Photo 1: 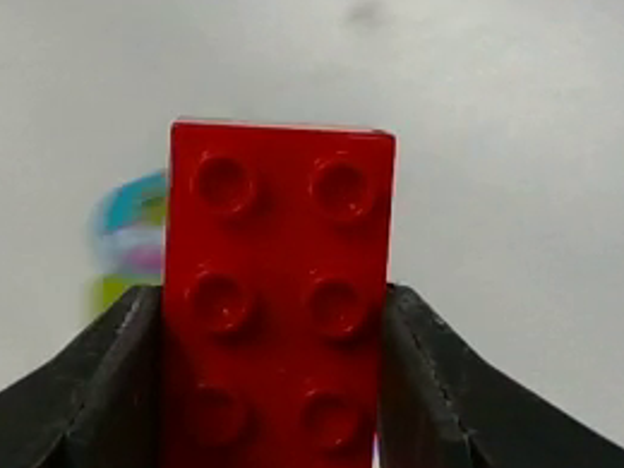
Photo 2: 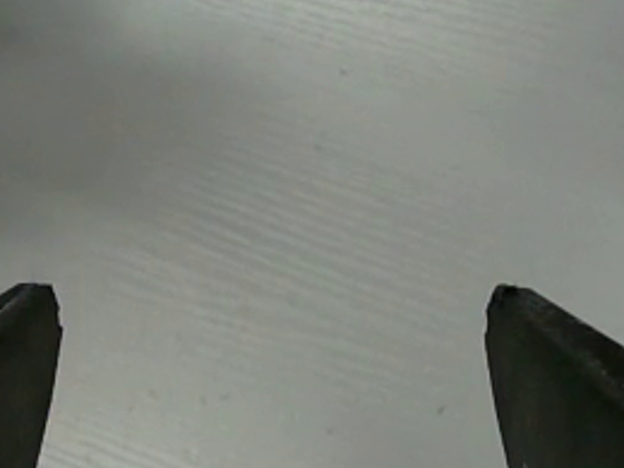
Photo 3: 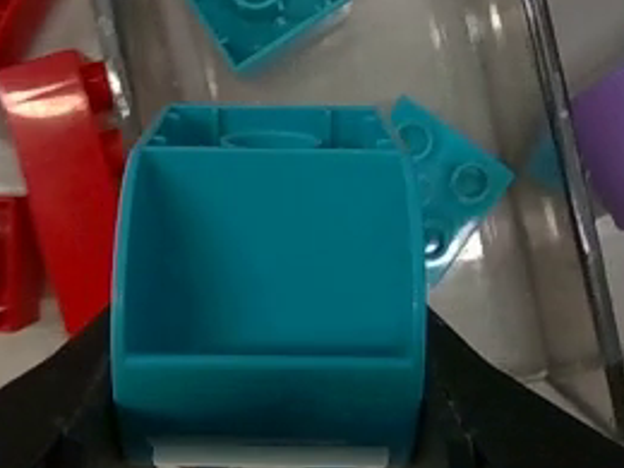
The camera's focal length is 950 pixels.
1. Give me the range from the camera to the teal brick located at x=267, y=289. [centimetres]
10 centimetres.
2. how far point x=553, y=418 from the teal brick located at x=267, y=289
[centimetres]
I'd say 3 centimetres.
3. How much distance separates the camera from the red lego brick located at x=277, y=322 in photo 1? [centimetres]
13 centimetres or so.
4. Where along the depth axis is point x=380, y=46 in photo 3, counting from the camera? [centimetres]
It's about 23 centimetres away.
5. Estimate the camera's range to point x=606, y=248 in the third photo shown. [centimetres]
Approximately 24 centimetres.
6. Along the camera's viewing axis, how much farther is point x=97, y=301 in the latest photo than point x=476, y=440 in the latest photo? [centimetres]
12 centimetres.
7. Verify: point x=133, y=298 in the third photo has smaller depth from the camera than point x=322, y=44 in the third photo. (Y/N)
Y
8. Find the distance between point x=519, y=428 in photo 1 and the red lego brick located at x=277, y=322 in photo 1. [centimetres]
Looks like 5 centimetres.
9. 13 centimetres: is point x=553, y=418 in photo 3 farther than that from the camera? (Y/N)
N
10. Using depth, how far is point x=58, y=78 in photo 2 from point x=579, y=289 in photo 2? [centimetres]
19 centimetres
